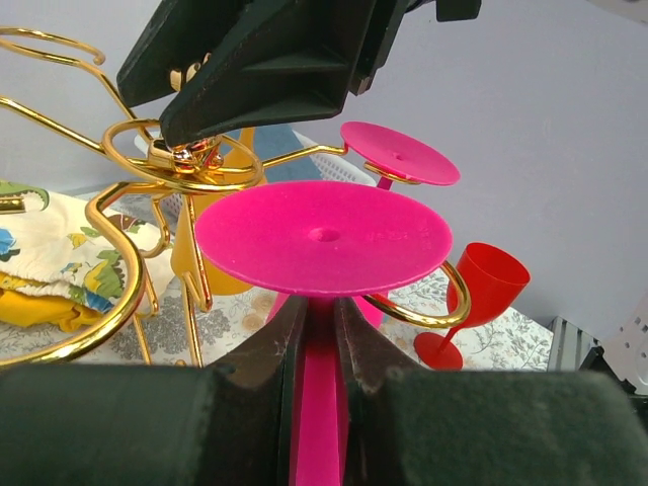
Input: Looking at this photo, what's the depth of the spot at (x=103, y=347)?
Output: 40.2 centimetres
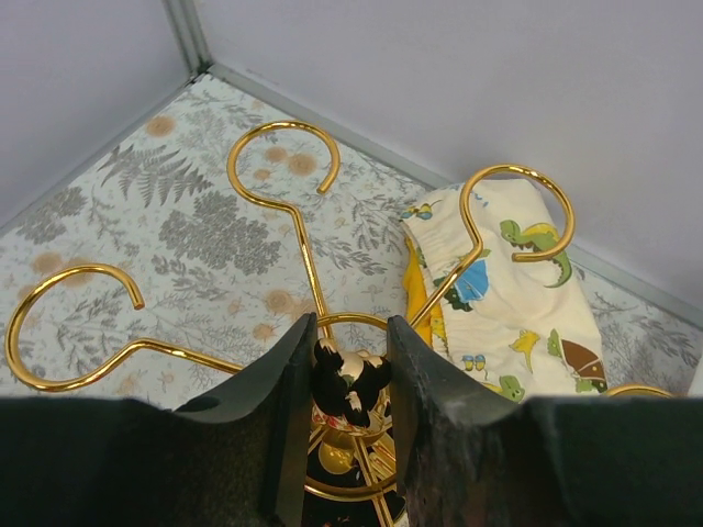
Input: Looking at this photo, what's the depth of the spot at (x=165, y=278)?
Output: 49.7 centimetres
